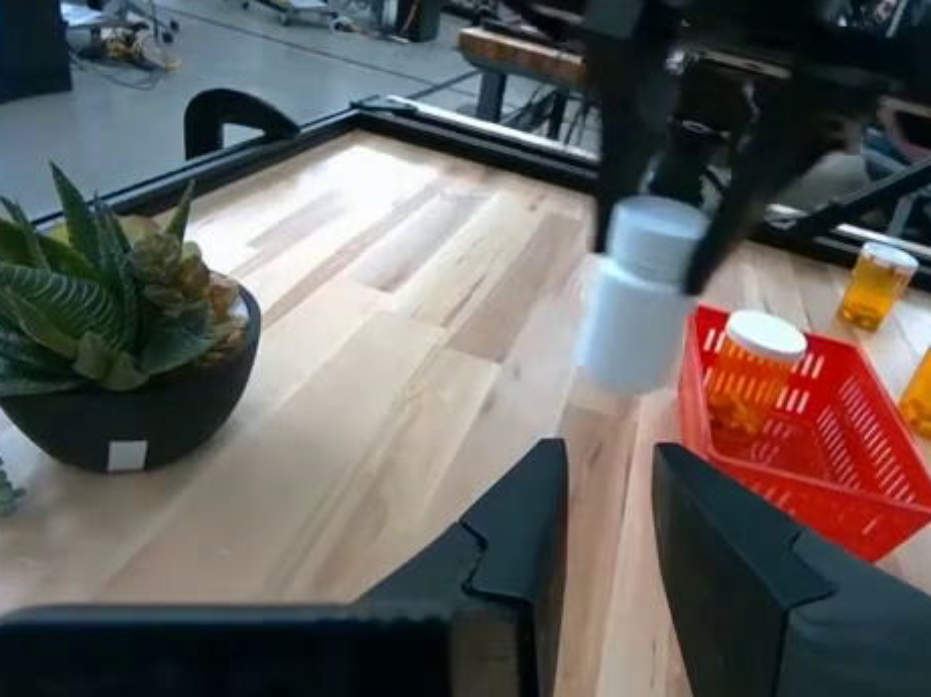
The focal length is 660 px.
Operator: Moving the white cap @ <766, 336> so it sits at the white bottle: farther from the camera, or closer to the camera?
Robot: closer
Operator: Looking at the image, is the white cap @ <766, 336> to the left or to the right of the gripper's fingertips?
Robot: right
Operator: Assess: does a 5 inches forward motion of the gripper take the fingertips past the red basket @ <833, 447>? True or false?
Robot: false
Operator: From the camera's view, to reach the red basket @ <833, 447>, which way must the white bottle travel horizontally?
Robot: right
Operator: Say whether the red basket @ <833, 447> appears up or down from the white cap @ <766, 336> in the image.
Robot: down
